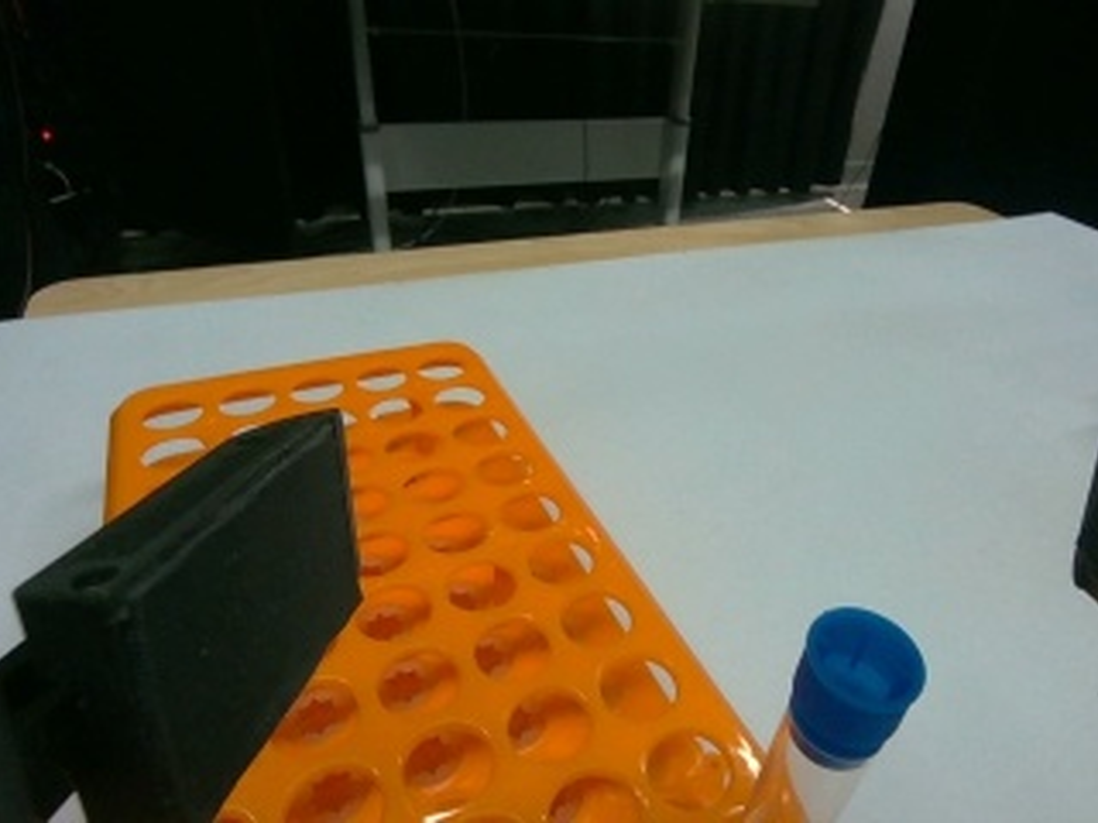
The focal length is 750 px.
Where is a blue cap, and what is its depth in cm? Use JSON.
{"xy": [859, 677], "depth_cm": 10.0}
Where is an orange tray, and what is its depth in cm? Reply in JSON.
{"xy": [509, 697], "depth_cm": 16.9}
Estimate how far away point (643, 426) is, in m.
0.35
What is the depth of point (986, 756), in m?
0.22
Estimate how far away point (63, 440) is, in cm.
30.3
